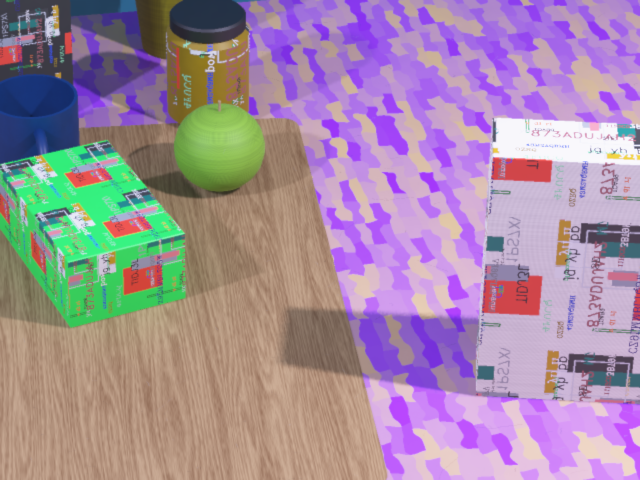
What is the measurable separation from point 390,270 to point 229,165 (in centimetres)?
17.9

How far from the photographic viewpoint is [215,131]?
2.136 m

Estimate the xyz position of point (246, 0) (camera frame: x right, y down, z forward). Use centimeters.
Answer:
(-7.8, -25.5, 255.8)

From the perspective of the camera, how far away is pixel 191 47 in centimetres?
222.0

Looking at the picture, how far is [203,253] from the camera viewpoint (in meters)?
2.096

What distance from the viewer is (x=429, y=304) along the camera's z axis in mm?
2038

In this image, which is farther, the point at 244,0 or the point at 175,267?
the point at 244,0

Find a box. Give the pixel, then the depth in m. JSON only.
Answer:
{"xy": [91, 233], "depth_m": 1.997}

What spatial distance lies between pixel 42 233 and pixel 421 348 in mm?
330

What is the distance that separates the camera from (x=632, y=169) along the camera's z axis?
180.7cm

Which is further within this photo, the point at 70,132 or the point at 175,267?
the point at 70,132

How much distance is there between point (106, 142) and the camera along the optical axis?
2121 mm

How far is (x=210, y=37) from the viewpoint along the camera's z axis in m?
2.213

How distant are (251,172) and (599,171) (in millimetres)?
442

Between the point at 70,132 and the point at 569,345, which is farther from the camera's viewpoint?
the point at 70,132

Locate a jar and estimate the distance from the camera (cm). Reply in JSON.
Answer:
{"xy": [206, 56], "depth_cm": 222.0}

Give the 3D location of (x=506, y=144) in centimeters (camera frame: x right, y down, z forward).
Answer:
(14.1, -7.2, 182.4)

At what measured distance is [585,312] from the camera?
1.880 m

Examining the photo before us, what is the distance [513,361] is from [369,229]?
0.272 meters
